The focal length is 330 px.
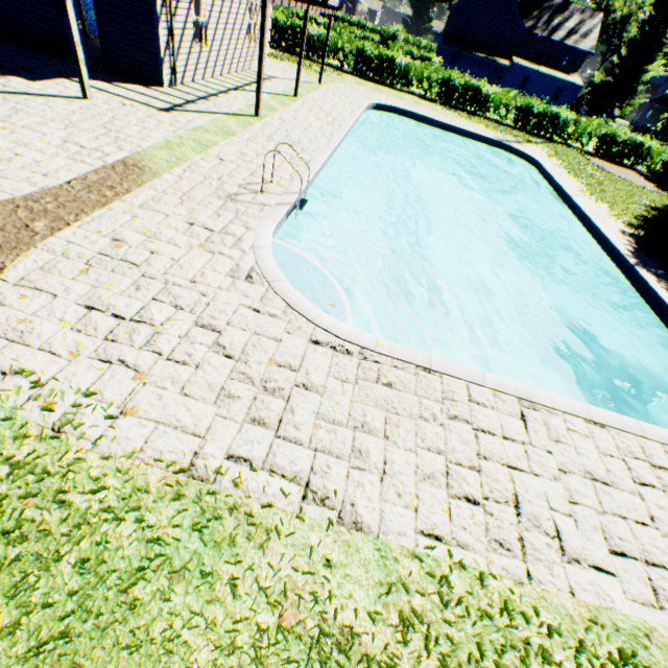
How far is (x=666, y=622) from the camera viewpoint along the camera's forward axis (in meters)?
3.21

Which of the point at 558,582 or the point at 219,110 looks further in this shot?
the point at 219,110

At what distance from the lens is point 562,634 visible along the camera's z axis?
2.89 metres

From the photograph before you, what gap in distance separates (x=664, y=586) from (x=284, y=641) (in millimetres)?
3915

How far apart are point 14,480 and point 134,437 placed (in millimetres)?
869

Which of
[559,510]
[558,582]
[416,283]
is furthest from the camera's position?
[416,283]

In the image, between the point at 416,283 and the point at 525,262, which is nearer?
the point at 416,283

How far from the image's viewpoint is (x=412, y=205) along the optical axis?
1658cm

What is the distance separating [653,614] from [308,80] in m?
23.2

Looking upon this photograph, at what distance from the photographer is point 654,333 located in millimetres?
8703

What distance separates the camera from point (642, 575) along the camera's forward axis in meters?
3.47

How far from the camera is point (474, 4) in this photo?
46.3 meters

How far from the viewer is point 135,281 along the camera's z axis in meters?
4.67

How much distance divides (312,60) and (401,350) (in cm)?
2882

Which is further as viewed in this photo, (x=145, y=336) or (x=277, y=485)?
(x=145, y=336)

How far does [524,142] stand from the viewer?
71.1 feet

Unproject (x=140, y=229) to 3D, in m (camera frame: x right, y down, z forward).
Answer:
(-3.21, -1.74, 5.53)

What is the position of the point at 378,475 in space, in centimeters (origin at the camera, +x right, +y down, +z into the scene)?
(47, 150, 354)

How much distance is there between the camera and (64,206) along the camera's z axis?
216 inches

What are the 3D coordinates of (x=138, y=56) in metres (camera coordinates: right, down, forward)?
(-6.31, -8.94, 10.77)

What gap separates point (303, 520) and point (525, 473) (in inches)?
108

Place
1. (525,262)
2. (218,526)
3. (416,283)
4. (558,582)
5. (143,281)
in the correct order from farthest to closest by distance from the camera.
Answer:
1. (525,262)
2. (416,283)
3. (143,281)
4. (558,582)
5. (218,526)

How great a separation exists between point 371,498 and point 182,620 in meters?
1.80
